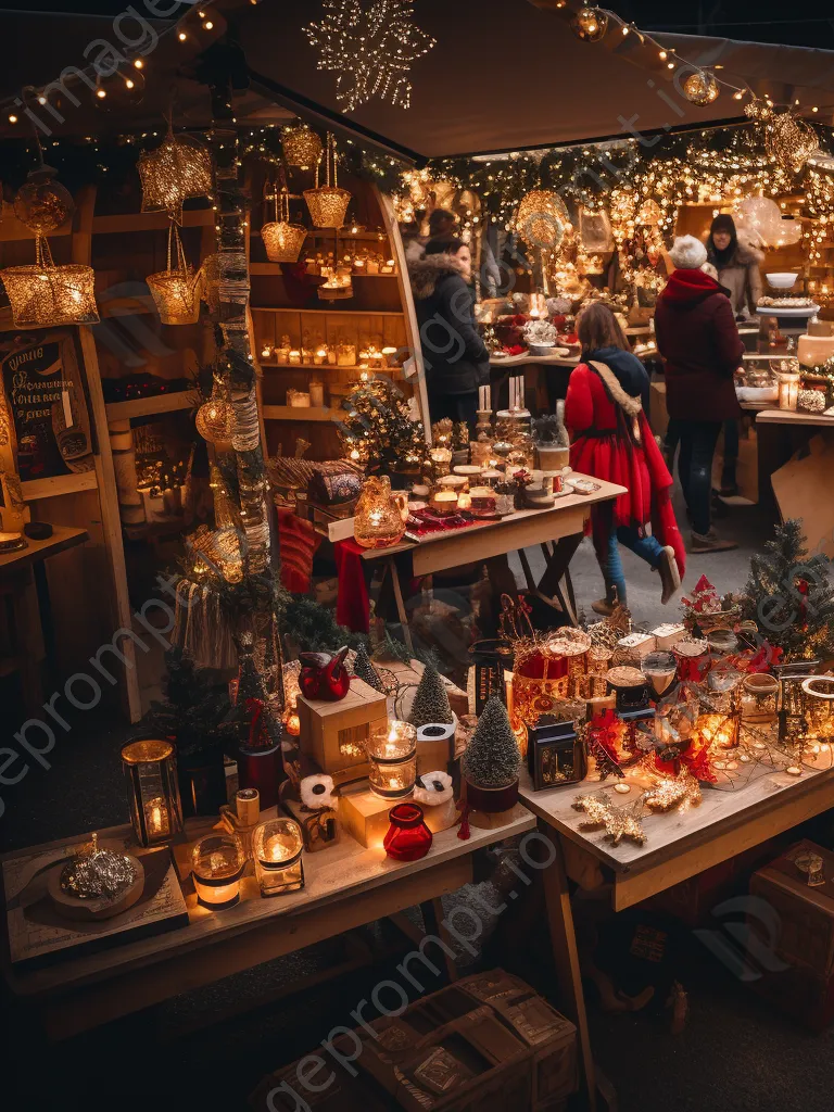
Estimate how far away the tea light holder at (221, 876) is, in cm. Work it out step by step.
Edge pixels: (218, 833), (218, 910)
Real size ~ 16.0 cm
Apparent size = 910 - 833 = 77 px
Focal length ~ 1070 px
Depth = focal length * real size / apparent size = 1070 * 16.0 / 77 = 222.3 cm
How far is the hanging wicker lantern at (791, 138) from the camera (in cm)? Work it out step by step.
Edge pixels: (769, 120), (813, 155)
Real size ~ 26.7 cm
Apparent size = sqrt((813 - 769)**2 + (155 - 120)**2) = 56 px
Depth = focal length * real size / apparent size = 1070 * 26.7 / 56 = 510.2 cm
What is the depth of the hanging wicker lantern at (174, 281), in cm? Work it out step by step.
Edge pixels: (168, 228), (199, 314)
Real size ~ 32.1 cm
Apparent size = sqrt((199 - 168)**2 + (314 - 228)**2) = 91 px
Depth = focal length * real size / apparent size = 1070 * 32.1 / 91 = 377.4 cm
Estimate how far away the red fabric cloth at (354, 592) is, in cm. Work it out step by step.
Edge pixels: (351, 538), (354, 632)
Real size ~ 38.9 cm
Apparent size = sqrt((354 - 351)**2 + (632 - 538)**2) = 94 px
Depth = focal length * real size / apparent size = 1070 * 38.9 / 94 = 442.8 cm
